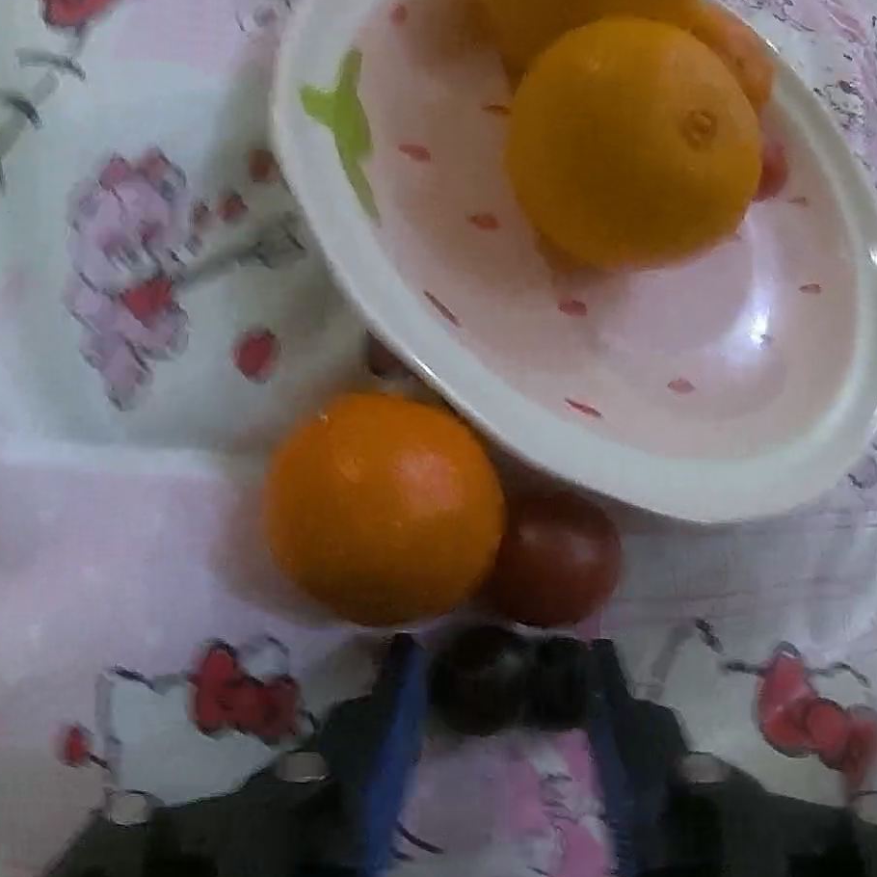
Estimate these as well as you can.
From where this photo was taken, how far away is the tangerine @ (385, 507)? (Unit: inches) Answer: 4 inches.
